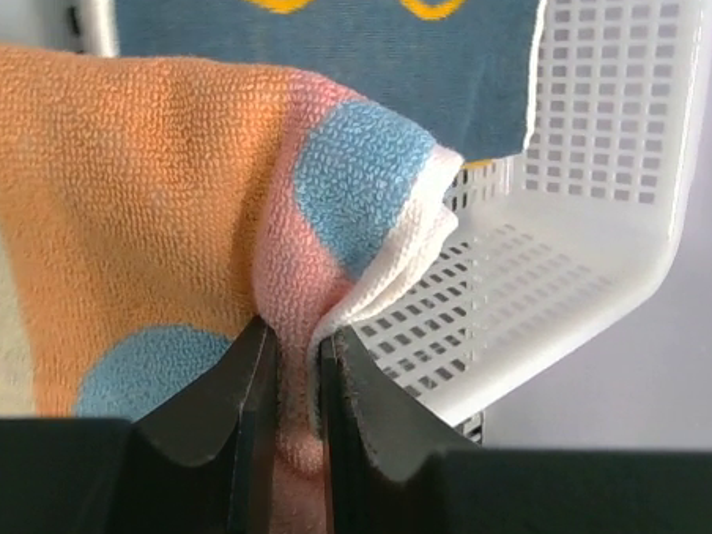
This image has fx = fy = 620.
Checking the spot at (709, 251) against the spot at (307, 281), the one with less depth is the spot at (307, 281).
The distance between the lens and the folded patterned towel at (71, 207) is thirteen centimetres.
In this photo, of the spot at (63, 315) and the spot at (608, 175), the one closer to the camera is the spot at (63, 315).
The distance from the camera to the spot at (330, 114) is twelve centimetres.
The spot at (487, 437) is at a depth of fifty-eight centimetres.
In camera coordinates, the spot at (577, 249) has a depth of thirty-nine centimetres.
